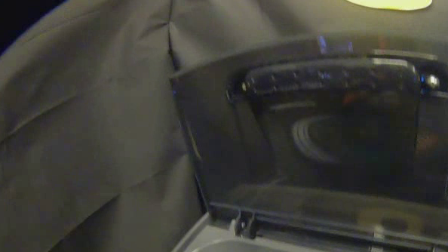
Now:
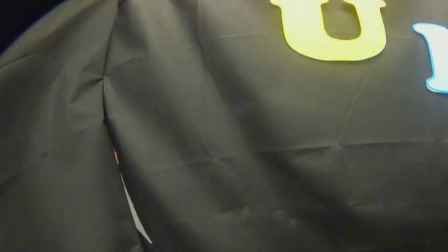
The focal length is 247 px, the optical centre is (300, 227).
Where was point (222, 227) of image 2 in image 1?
hidden
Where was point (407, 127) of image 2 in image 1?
out of view
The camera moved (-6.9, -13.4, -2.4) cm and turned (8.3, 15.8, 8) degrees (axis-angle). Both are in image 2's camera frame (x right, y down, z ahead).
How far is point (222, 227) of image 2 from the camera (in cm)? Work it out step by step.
In image 1: hidden, so can't triangulate
Depth by eye: about 66.1 cm
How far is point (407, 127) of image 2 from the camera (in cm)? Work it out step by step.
In image 1: out of view, so can't triangulate
Depth by eye: about 59.7 cm
